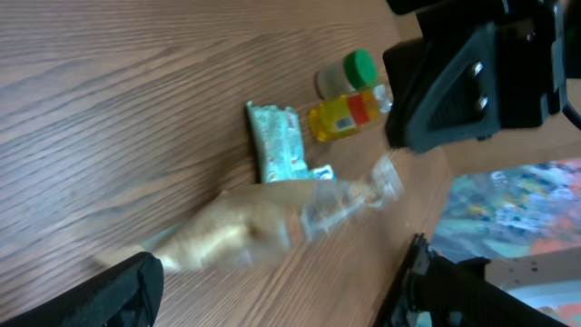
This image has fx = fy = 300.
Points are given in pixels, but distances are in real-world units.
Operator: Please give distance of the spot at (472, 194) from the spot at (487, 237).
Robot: About 0.155 m.
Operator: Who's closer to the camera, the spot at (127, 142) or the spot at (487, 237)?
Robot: The spot at (127, 142).
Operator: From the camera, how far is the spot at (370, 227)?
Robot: About 0.537 m.
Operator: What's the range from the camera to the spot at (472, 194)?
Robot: About 1.010 m.
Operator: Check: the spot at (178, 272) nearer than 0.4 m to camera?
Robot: Yep.
